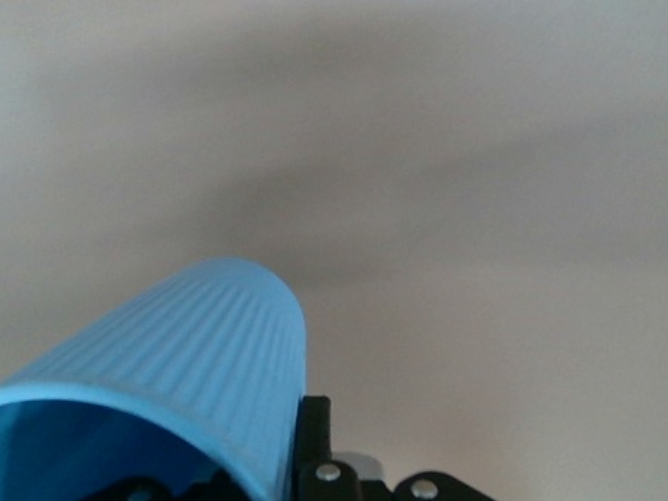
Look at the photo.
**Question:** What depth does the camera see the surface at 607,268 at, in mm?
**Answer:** 304

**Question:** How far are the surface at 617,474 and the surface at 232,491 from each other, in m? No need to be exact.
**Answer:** 0.32

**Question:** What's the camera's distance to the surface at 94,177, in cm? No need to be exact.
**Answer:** 32

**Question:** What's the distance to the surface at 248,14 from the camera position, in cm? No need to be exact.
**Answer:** 27

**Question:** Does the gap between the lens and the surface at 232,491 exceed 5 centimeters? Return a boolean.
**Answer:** true

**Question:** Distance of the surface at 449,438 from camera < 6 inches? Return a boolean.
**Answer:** false

